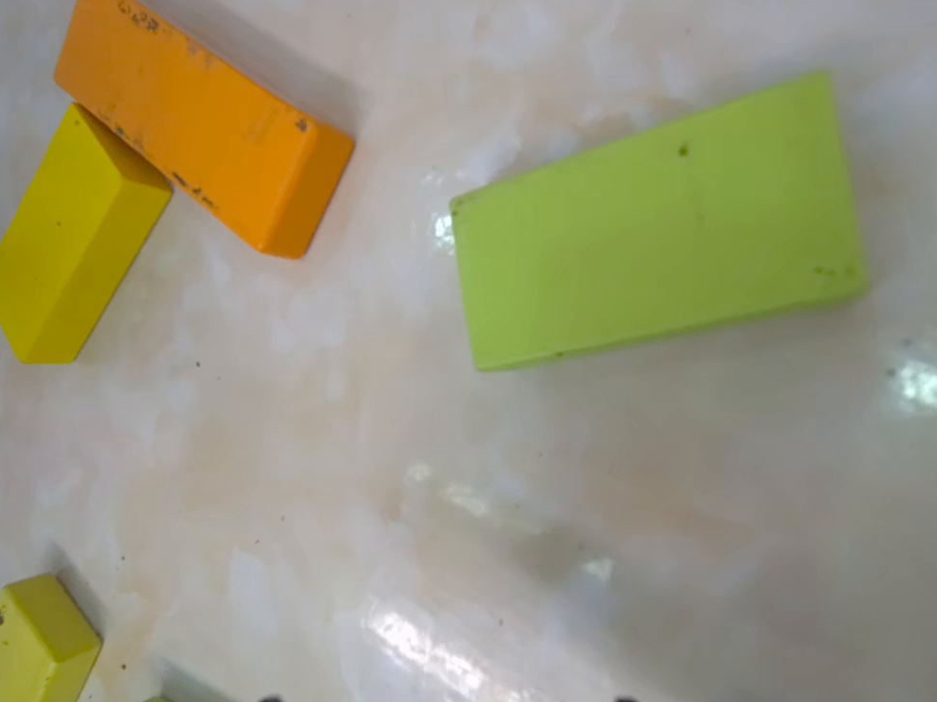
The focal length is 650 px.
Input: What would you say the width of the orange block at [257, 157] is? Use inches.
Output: 1.1 inches
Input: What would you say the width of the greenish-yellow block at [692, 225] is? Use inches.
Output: 1.2 inches
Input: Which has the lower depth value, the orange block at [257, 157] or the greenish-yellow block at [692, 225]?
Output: the greenish-yellow block
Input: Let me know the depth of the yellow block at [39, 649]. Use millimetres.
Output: 172 millimetres
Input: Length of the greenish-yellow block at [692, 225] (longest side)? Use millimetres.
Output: 60 millimetres
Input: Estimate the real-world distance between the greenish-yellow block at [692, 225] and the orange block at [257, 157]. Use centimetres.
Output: 8.8 centimetres
